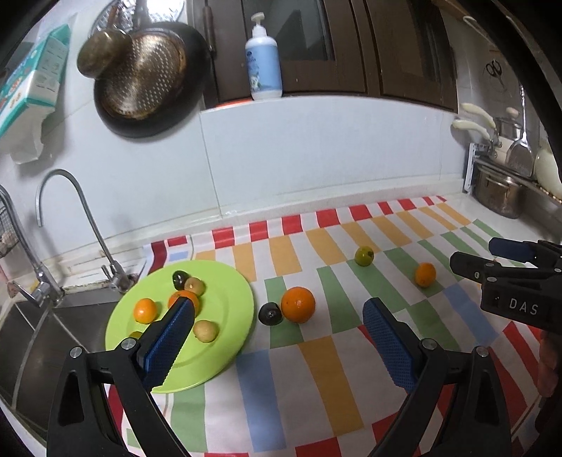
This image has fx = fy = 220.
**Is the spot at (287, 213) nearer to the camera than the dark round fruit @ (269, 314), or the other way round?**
the dark round fruit @ (269, 314)

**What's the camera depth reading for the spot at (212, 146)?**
34.6 cm

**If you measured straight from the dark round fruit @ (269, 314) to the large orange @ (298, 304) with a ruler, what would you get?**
3.4 cm

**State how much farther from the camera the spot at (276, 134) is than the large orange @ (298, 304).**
13.4 cm

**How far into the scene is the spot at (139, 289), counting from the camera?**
28.6 cm

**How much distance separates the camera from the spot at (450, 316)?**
19.2 cm

